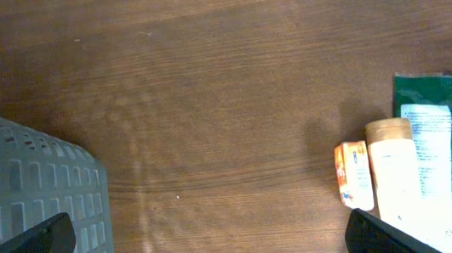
Identify whether the grey perforated basket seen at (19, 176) is left or right of the gripper in the image.

Left

how far ahead along the gripper direction is the grey perforated basket
Use mm. No need to be exact.

111 mm

